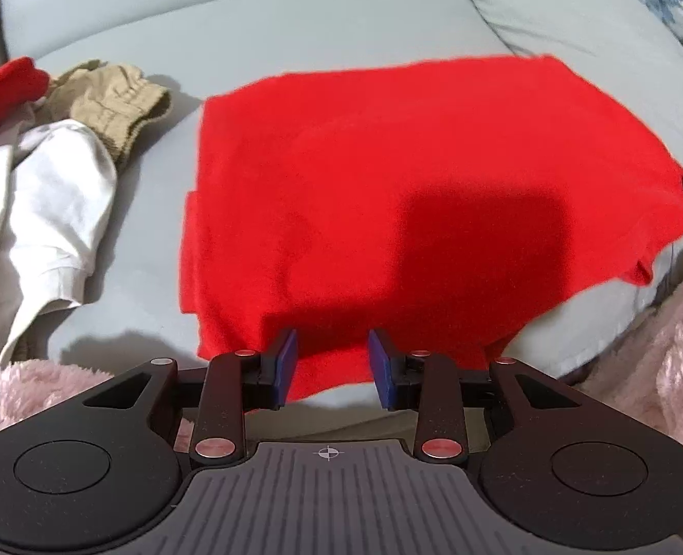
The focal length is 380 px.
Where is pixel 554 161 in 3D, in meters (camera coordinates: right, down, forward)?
(0.157, -0.082, 0.241)

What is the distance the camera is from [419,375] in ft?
0.340

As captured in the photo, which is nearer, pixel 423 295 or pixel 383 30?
pixel 423 295

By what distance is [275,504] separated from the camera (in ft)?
0.167

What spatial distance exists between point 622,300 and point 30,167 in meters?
0.440

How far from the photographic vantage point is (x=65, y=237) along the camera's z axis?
19.4cm

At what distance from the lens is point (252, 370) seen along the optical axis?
4.04 inches

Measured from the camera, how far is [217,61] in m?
0.374

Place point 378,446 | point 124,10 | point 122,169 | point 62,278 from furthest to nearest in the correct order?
1. point 124,10
2. point 122,169
3. point 62,278
4. point 378,446

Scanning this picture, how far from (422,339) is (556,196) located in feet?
0.454

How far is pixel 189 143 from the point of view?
287mm

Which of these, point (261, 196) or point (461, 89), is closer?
point (261, 196)

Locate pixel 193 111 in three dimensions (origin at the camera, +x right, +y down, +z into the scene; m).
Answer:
(-0.139, -0.154, 0.319)

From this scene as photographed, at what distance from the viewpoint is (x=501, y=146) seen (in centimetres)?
25.0

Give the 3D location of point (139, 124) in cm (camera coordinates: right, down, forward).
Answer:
(-16.7, -12.5, 26.8)

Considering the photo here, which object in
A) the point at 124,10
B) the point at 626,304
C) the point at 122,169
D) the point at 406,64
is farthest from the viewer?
the point at 124,10

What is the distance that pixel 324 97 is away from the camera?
0.972ft

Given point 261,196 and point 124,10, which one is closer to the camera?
point 261,196

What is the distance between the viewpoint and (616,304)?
21.9cm

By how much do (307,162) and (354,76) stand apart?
0.147 metres

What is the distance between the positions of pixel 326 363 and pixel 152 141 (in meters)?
0.249

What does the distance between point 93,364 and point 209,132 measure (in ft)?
0.577

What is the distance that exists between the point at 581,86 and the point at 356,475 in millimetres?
426
